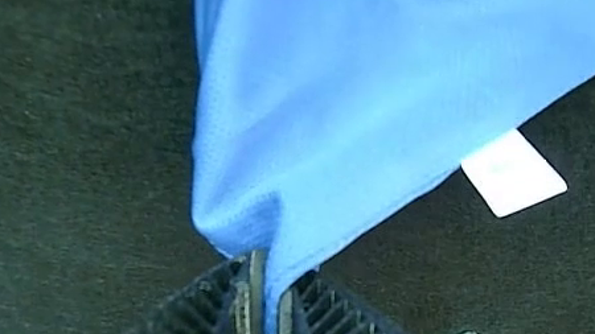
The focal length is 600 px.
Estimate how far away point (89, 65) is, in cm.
16.0
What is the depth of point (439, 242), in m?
0.207
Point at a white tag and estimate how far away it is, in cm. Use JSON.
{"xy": [513, 173], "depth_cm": 18.9}
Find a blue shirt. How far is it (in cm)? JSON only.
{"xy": [414, 36], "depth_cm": 14.3}
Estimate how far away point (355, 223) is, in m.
0.146
